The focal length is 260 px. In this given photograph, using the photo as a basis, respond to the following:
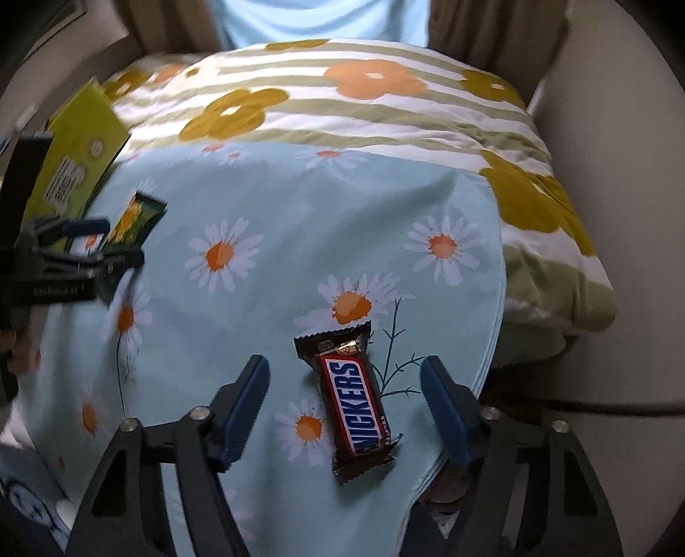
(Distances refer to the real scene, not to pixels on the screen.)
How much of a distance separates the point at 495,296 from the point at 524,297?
243 mm

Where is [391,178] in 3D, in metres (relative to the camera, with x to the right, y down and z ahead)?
(0.039, -0.089, 0.190)

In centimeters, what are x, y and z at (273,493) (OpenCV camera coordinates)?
(-4.0, 11.5, 11.5)

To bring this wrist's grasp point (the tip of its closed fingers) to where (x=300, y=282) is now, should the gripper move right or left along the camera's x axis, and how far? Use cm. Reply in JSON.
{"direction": "left", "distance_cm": 2.6}

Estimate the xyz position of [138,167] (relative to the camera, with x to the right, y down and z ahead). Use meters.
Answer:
(-0.244, -0.150, 0.218)

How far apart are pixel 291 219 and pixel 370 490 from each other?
0.18 meters

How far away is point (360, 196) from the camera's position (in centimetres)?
18.2

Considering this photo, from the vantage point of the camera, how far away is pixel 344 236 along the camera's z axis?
0.559 ft

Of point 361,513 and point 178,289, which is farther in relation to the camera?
point 178,289

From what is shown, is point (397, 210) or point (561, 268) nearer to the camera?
point (397, 210)

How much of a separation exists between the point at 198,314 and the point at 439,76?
2.892 feet

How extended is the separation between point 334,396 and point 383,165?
0.577ft

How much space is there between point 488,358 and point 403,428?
0.06 m

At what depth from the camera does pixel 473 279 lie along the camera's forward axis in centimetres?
14.6

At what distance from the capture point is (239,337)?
14.9cm

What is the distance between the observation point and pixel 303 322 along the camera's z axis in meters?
0.15

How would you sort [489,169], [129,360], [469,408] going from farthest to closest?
[489,169], [129,360], [469,408]

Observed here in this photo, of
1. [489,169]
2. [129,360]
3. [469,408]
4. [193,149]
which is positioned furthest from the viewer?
[489,169]

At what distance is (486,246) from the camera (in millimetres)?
151

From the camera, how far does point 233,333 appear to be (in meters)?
0.15

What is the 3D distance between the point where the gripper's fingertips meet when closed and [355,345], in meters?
0.01

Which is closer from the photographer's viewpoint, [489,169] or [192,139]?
[489,169]

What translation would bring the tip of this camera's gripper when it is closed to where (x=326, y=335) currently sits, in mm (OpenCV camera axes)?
(-9, -15, 2)

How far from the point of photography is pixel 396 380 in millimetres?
136

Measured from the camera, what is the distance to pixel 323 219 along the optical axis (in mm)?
176

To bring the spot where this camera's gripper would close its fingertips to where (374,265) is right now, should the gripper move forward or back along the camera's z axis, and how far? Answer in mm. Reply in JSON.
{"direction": "forward", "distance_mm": 34}

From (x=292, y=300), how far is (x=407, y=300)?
0.07m
